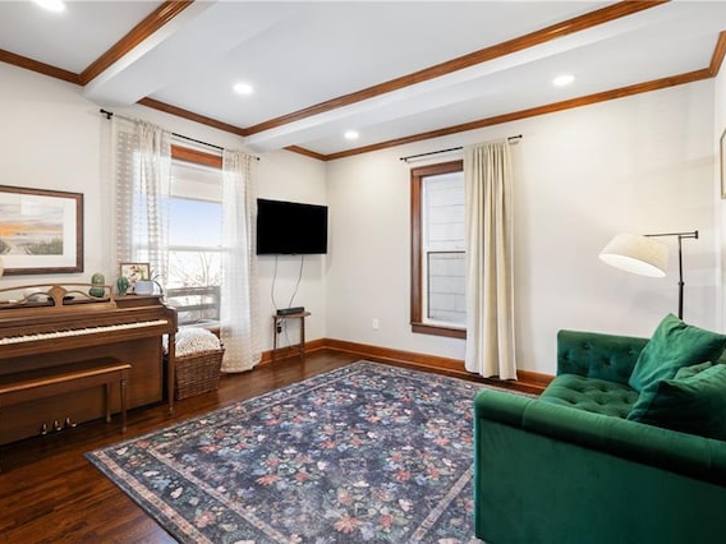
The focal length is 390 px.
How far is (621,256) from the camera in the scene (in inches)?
97.3

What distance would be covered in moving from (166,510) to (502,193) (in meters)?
3.64

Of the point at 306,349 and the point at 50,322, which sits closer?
the point at 50,322

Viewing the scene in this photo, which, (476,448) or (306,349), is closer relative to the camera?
(476,448)

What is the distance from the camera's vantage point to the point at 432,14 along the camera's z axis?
7.57 ft

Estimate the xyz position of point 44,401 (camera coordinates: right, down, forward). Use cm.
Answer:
(-220, 90, 273)

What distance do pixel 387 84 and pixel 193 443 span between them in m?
3.08

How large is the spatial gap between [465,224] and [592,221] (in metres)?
1.19

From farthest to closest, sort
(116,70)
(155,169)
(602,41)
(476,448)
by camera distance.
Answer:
(155,169) → (116,70) → (602,41) → (476,448)

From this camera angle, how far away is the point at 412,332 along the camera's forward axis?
469 cm

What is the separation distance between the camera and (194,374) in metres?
3.50

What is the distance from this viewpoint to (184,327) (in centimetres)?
394

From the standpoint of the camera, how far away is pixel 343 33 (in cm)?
251

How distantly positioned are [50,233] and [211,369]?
167 centimetres

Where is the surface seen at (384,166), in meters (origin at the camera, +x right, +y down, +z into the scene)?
(0.27, -1.34, 4.88)

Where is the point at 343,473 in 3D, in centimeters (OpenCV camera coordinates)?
(-11, 116, 222)

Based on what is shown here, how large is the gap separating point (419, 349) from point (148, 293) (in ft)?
9.59

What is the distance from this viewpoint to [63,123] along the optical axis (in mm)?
3090

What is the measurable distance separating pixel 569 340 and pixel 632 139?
1.97 metres

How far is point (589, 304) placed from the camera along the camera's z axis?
137 inches

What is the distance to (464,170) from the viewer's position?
413 centimetres

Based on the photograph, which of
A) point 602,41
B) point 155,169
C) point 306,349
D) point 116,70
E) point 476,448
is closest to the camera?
point 476,448

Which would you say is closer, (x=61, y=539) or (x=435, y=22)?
(x=61, y=539)
